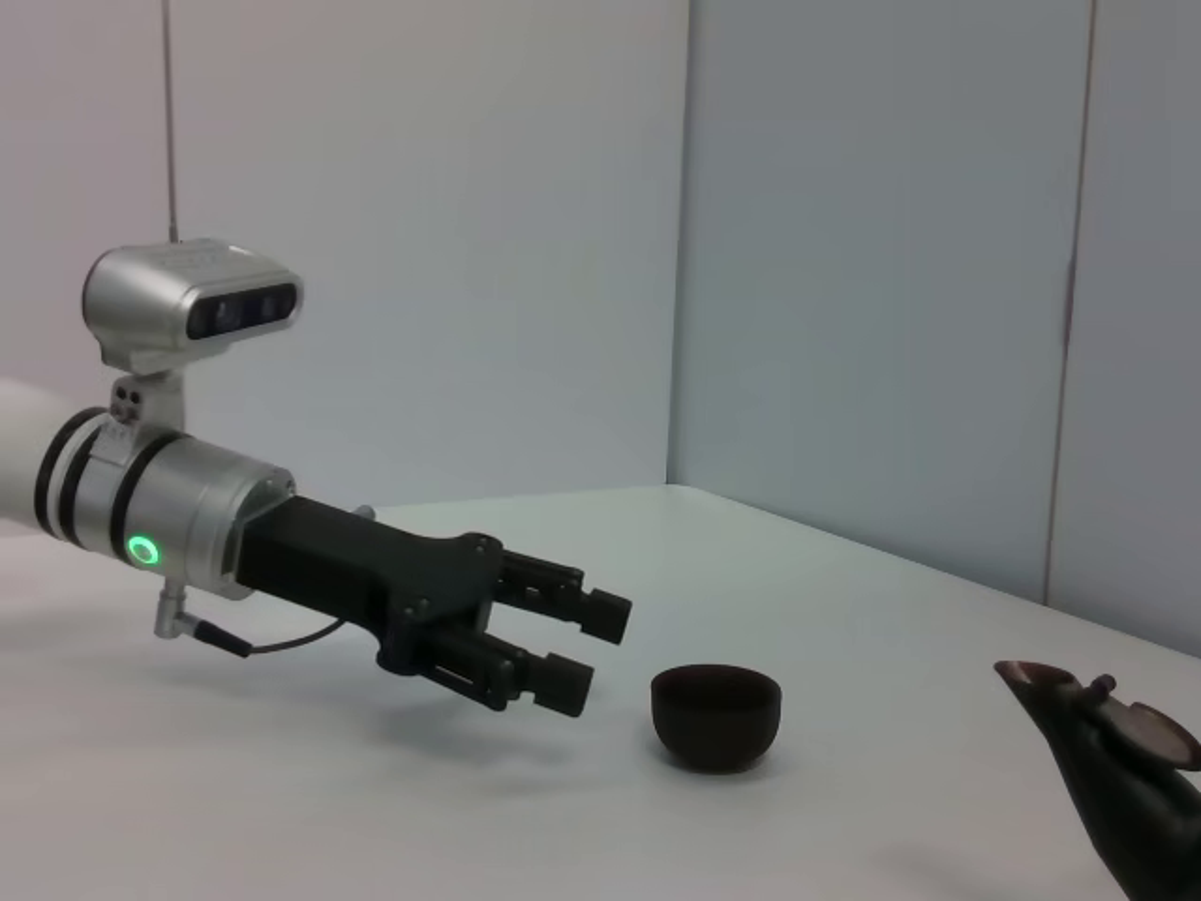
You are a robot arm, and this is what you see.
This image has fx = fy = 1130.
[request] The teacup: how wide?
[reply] 4.7 cm
